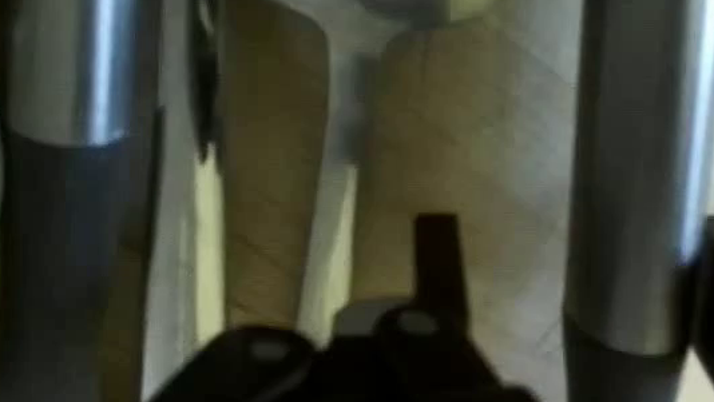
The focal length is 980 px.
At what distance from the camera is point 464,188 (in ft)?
0.58

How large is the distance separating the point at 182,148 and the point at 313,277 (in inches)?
1.49

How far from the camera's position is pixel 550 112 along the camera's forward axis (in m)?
0.17

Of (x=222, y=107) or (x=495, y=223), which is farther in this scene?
(x=495, y=223)

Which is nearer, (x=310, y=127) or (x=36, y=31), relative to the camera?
(x=36, y=31)

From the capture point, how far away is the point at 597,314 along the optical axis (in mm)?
158

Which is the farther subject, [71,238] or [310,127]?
[310,127]

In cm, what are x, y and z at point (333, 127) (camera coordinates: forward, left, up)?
(16.0, 0.4, 1.2)

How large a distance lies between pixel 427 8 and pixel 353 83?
19 mm

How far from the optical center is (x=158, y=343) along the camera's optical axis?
168mm

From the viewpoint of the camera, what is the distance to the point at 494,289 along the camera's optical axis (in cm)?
18.6

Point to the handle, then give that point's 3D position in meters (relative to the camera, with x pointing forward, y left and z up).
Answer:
(653, 38), at (0.137, -0.042, 0.023)

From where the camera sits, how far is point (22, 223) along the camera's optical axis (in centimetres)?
14.5

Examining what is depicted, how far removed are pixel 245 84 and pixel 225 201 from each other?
0.02m

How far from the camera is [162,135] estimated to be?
0.15 m

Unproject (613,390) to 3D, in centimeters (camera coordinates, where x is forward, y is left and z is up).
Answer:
(16.2, -4.2, -3.1)

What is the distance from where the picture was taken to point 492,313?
0.19 metres
